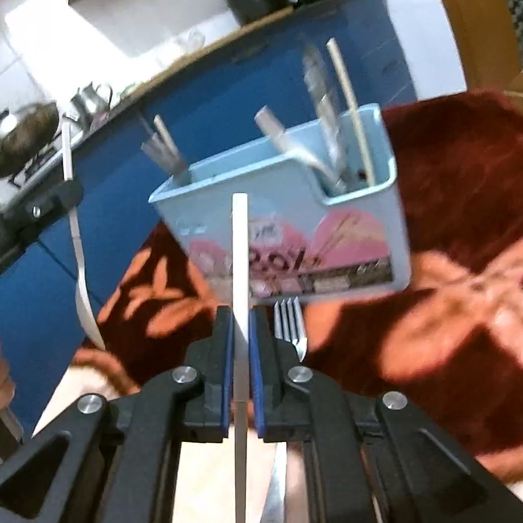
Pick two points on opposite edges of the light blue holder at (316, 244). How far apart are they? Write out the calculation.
True size ≈ 13.5 cm
Edges: (259, 139), (309, 299)
Size in pixels = √((309 - 259)² + (299 - 139)²) = 168 px
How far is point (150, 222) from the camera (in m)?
0.767
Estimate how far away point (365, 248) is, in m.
0.195
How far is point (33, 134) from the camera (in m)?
0.678
